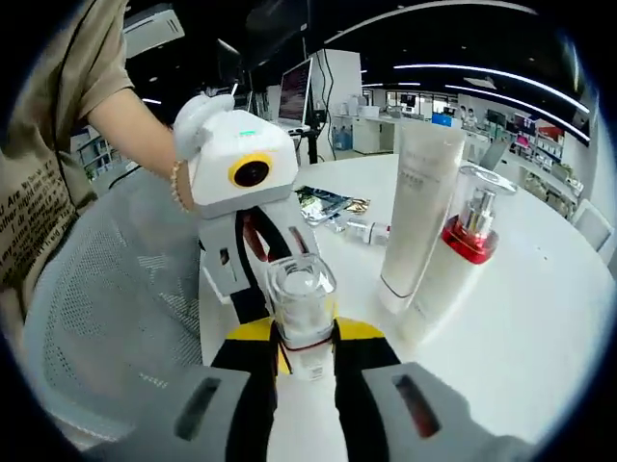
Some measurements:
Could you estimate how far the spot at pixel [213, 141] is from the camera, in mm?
about 97 mm

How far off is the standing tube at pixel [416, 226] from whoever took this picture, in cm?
about 14 cm

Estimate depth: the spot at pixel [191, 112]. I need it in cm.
about 10 cm

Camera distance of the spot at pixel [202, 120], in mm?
about 103 mm

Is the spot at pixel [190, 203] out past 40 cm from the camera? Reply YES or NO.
NO

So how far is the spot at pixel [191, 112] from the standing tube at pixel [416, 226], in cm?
about 18 cm

